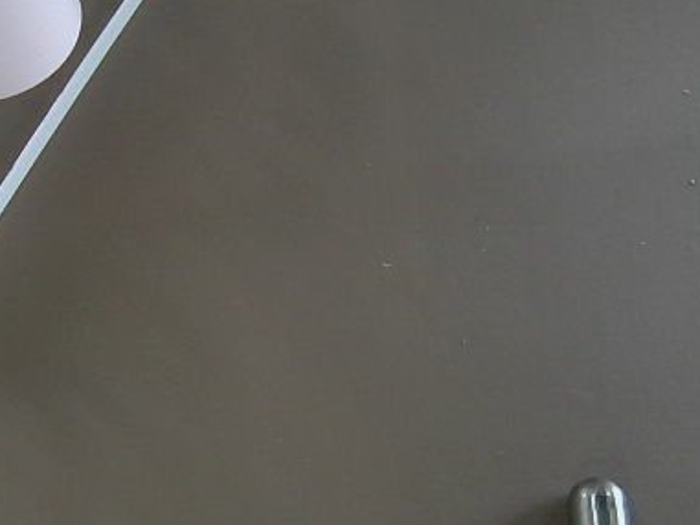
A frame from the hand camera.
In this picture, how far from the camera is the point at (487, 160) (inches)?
16.3
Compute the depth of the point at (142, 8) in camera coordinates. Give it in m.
0.409
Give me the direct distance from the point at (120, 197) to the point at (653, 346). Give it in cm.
25.4
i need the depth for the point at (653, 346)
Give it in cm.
40.4
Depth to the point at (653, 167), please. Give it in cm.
42.7
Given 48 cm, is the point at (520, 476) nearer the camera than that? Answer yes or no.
yes
